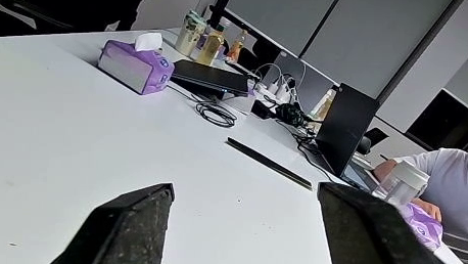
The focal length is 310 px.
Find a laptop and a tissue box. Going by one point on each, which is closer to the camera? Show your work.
Laptop: pixel (200, 79), depth ≈ 77.5 cm
Tissue box: pixel (143, 70), depth ≈ 53.8 cm
Comparison: 53.8 < 77.5
Answer: tissue box
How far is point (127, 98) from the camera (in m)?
0.510
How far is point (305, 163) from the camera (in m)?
0.828
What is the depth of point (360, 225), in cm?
7.0
